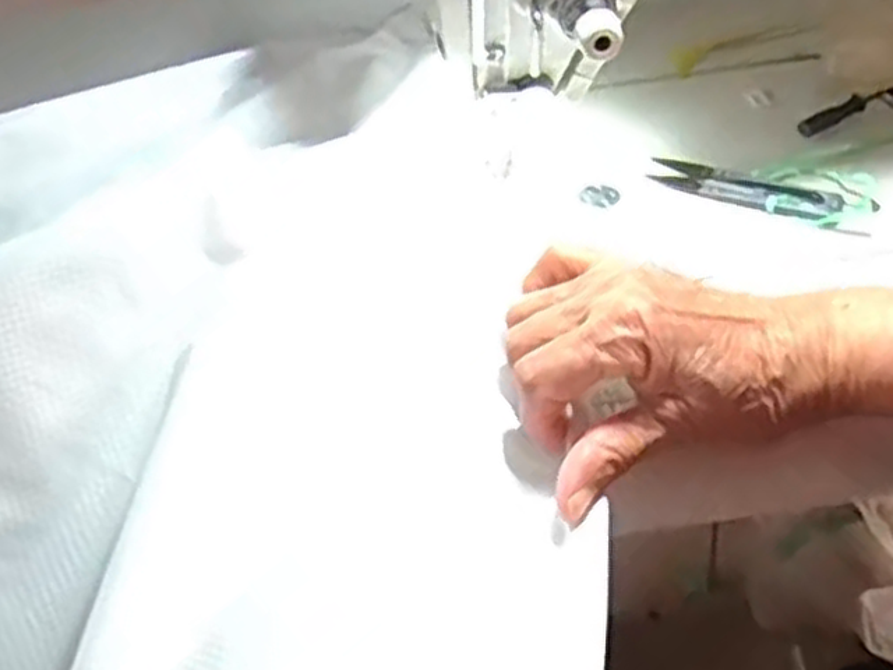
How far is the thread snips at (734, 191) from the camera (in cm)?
47.2
